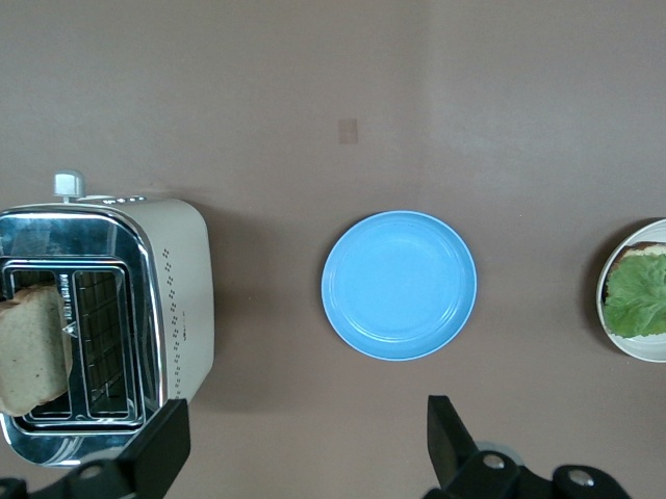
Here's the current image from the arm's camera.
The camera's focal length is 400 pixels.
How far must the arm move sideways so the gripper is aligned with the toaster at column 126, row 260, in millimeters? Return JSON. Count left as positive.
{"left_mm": 169}
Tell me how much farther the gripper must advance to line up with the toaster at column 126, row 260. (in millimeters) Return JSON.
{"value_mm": 181}
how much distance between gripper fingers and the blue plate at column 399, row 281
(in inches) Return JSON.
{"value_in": 14.9}
